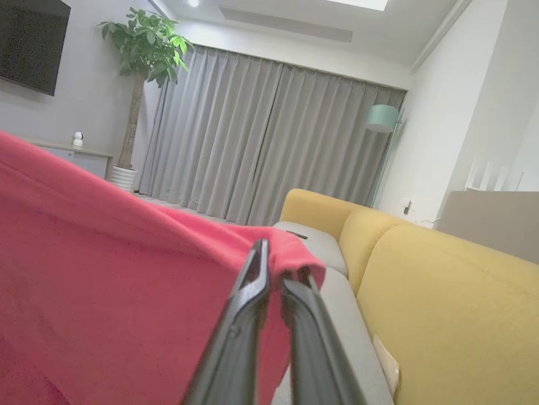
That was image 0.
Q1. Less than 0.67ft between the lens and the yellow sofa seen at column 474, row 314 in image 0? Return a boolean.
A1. False

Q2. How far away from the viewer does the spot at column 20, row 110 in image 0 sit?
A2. About 7.1ft.

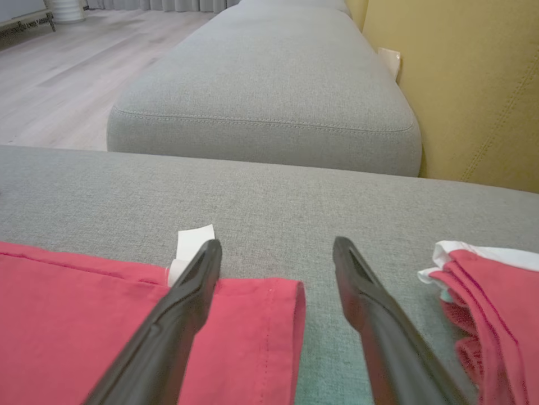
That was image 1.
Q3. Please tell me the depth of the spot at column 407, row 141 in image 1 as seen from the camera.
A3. About 1.5ft.

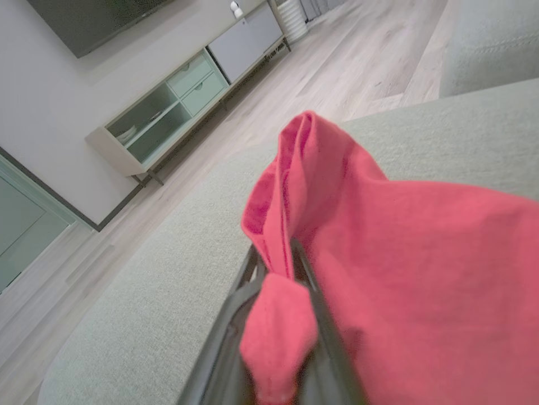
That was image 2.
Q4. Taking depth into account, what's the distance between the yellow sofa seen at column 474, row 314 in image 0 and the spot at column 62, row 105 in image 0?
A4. About 10.5ft.

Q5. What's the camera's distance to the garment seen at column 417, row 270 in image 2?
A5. About 0.4ft.

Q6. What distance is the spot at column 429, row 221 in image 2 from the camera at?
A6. About 0.4ft.

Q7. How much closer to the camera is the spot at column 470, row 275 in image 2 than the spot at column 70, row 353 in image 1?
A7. 0.1ft.

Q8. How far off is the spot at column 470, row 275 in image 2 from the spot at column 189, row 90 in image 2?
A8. About 7.4ft.

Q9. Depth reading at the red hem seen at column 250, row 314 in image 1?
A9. About 0.5ft.

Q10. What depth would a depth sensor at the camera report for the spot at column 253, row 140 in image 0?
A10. About 11.9ft.

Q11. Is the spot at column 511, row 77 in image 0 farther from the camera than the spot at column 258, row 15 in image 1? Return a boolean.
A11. True

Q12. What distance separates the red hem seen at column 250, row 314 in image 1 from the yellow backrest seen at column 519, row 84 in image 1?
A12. About 1.4ft.

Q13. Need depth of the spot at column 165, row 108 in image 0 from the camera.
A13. About 12.6ft.

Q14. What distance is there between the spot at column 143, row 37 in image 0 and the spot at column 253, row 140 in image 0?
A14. About 5.1ft.

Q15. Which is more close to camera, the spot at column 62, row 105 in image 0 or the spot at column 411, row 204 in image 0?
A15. The spot at column 411, row 204 in image 0.

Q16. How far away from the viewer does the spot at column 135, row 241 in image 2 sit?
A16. About 5.0ft.

